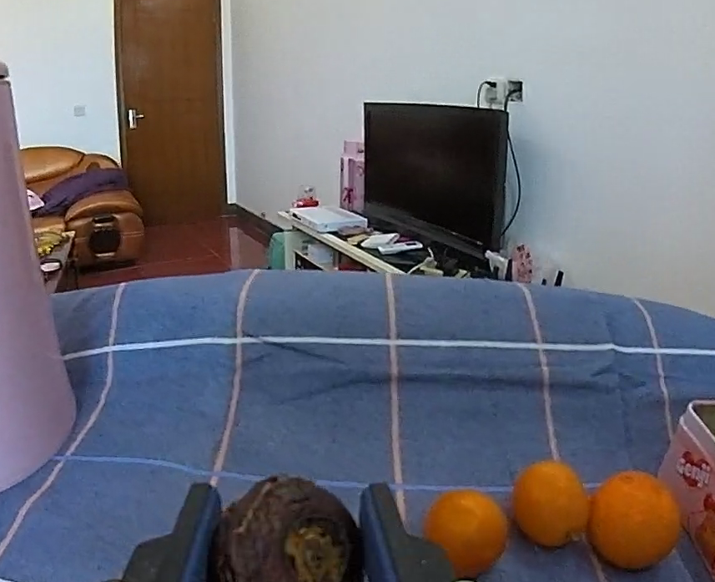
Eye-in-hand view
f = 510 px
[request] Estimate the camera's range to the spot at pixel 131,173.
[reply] 12.4 ft
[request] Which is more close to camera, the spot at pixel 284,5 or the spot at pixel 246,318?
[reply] The spot at pixel 246,318
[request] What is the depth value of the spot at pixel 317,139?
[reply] 9.2 ft
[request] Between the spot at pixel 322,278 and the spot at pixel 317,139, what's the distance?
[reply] 8.6 ft
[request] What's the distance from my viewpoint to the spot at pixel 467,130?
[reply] 5.1 ft
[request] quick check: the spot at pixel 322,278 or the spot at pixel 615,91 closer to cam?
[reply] The spot at pixel 322,278
